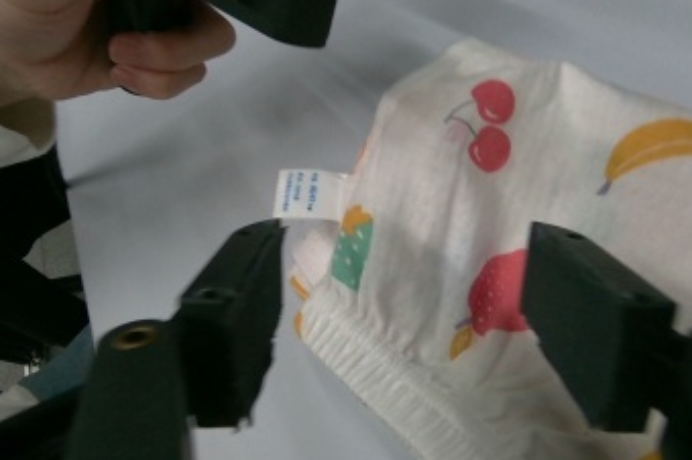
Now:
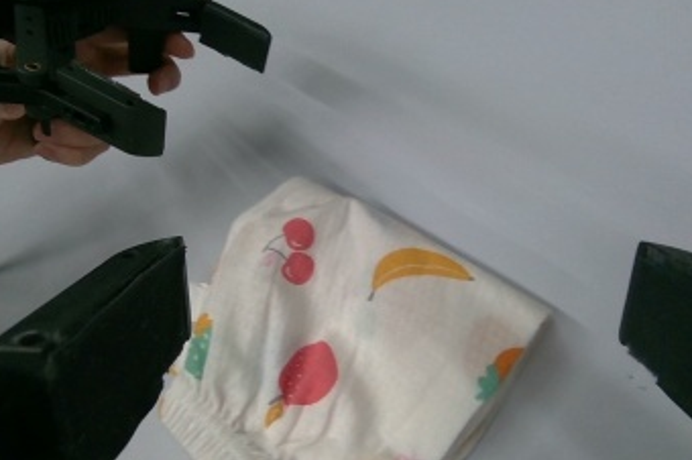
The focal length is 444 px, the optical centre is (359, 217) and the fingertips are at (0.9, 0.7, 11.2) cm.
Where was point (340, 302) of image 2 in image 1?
[548, 198]
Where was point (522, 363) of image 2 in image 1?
out of view
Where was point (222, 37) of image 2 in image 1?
out of view
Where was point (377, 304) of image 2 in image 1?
[618, 198]
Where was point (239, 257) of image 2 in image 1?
[406, 130]
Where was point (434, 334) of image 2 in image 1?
out of view
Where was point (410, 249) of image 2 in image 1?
[675, 120]
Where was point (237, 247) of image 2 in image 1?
[400, 119]
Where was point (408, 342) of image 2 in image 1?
[679, 251]
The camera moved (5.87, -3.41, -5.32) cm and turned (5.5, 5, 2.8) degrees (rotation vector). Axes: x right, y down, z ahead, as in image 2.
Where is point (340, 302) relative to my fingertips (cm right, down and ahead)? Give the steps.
Same point in image 1: (548, 198)
Lens distortion: small
Corrected for the turn = (548, 198) rotated by (-5.5, -5, -2.8) degrees = (504, 233)
Disparity in x = 504 − 340 = 164 px
Pixels from centre = 504 − 359 = 145 px
Depth = (focal length × move right − pixels from centre × move ahead) ÷ disparity = (444 × 5.87 − 145 × (-5.32)) ÷ 164 = (2606.28 − (-771.4)) ÷ 164 = 3377.68 ÷ 164 = 20.6 cm
Right of the camera = (x − centre x) × depth ÷ focal length = (340 − 359) × 20.6 ÷ 444 = -0.9 cm
Down from the camera = (y − centre y) × depth ÷ focal length = (302 − 217) × 20.6 ÷ 444 = 3.9 cm
Offset = (right, down, depth) − fingertips = (-0.9, 3.9, 20.6) − (0.9, 0.7, 11.2) = (-1.8, 3.2, 9.4) cm
Would the fingertips close on that exact spot? no
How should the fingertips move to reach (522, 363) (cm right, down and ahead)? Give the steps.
Same point in image 1: out of view, so can't triangulate
Estimated depth ≈ 17.5 cm
Right of the camera = (x − centre x) × depth ÷ focal length = (522 − 359) × 17.5 ÷ 444 = 6.4 cm
Down from the camera = (y − centre y) × depth ÷ focal length = (363 − 217) × 17.5 ÷ 444 = 5.8 cm
Offset = (right, down, depth) − fingertips = (6.4, 5.8, 17.5) − (0.9, 0.7, 11.2) = (5.5, 5.1, 6.3) cm
Would the fingertips close on that exact spot? no
